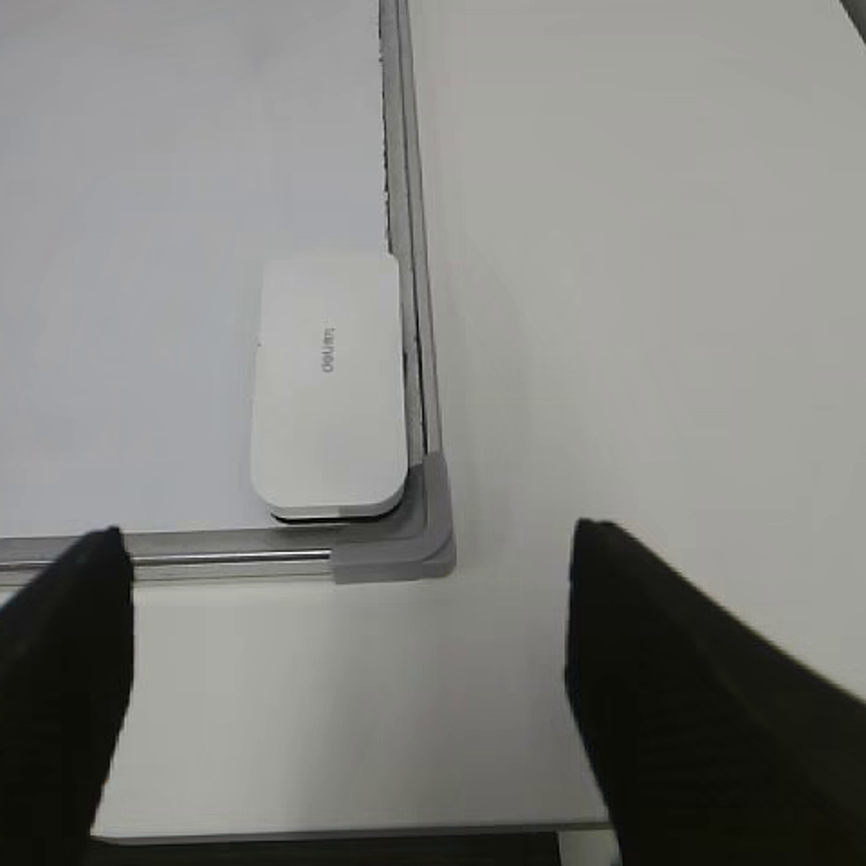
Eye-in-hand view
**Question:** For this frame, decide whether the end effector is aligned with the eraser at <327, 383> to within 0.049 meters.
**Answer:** No.

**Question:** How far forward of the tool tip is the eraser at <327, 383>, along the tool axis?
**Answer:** 256 millimeters from the fingertips.

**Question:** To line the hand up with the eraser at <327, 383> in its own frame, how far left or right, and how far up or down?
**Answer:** Move 3 millimeters left and 80 millimeters down.

